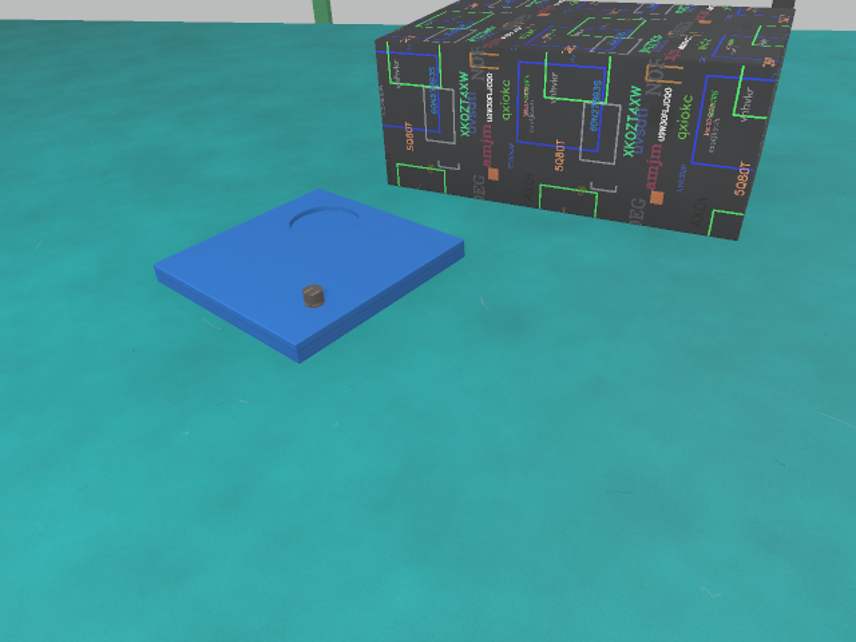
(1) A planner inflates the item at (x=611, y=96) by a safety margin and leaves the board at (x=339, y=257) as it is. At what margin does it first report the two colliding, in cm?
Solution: 4.5
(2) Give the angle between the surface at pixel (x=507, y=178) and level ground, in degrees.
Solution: 90
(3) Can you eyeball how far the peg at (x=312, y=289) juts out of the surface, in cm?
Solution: 0.7
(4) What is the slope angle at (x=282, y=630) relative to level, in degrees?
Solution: 0
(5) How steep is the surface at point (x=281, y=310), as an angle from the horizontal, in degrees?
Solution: 0
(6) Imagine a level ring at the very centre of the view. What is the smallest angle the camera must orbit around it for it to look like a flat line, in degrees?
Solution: 35
